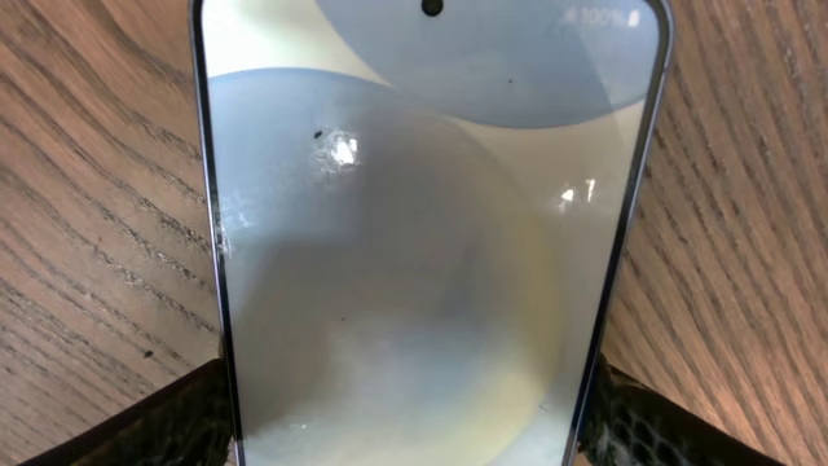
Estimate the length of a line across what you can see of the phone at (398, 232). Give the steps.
Physical size ≈ 8.0 cm
Opposite edges: (212, 232), (625, 232)
Apparent size = 625 − 212 = 413 px
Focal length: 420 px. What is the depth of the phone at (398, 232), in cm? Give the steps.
Distance from the camera = focal length × physical size / apparent size = 420 × 8.0 / 413 = 8.1 cm
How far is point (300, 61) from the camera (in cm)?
7.1
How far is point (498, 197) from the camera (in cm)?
7.8
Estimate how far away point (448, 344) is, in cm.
8.5
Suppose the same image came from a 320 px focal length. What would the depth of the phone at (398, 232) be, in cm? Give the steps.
Distance from the camera = focal length × physical size / apparent size = 320 × 8.0 / 413 = 6.2 cm
